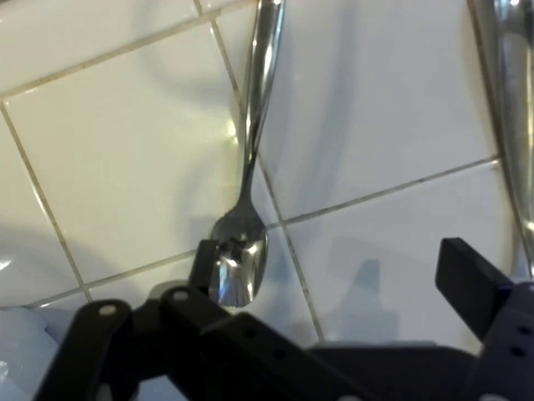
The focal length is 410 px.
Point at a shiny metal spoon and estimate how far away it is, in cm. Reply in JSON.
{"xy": [238, 230], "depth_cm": 20.6}
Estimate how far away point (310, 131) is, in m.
0.199
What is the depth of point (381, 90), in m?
0.193
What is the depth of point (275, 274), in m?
0.216
